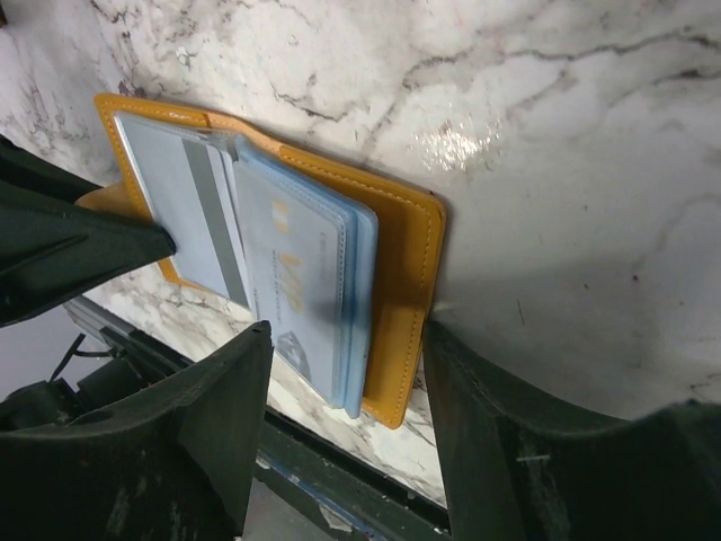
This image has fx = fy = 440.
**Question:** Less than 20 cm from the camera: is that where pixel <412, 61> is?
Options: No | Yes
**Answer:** Yes

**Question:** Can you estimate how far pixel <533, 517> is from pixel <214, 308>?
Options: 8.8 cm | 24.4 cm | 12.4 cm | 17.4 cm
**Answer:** 24.4 cm

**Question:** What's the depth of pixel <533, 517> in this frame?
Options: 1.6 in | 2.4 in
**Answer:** 2.4 in

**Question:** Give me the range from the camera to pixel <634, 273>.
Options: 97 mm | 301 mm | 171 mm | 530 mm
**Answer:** 97 mm

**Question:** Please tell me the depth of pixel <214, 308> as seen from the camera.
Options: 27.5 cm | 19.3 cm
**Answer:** 27.5 cm

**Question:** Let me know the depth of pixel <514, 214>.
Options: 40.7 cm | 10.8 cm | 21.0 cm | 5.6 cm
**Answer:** 10.8 cm

